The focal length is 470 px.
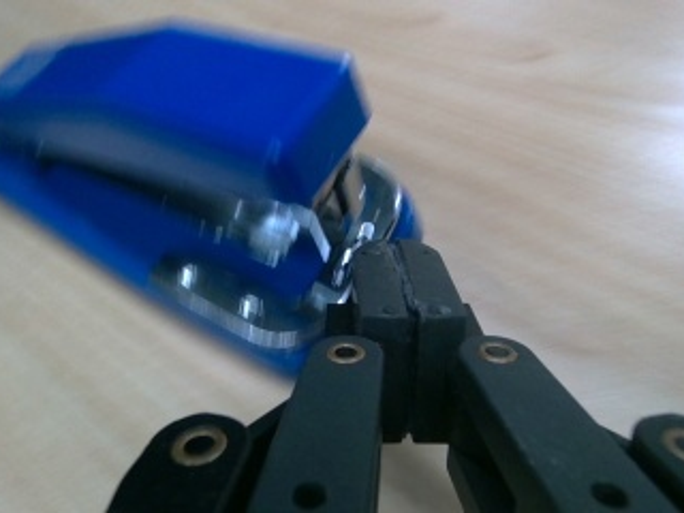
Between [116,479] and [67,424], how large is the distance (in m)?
0.020

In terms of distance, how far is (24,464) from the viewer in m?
0.108

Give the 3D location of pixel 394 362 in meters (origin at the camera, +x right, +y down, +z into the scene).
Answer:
(0.009, 0.018, 0.077)

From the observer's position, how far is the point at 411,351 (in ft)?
0.252

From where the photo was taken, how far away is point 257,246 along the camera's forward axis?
0.098 metres

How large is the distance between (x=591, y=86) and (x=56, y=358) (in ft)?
0.568

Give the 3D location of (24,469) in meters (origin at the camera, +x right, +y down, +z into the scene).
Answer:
(-0.072, 0.049, 0.108)

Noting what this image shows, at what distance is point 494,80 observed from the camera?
0.494 ft

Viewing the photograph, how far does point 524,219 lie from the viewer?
123 millimetres

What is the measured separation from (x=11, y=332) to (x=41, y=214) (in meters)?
0.033

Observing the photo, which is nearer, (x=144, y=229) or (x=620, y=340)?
(x=620, y=340)

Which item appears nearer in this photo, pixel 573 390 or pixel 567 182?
pixel 573 390

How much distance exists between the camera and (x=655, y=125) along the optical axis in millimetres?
133

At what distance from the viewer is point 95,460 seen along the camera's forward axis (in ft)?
0.349

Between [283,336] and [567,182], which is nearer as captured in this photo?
[283,336]

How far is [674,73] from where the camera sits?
142 millimetres

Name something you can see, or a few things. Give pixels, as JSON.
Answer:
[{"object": "blue stapler", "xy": [172, 129]}]
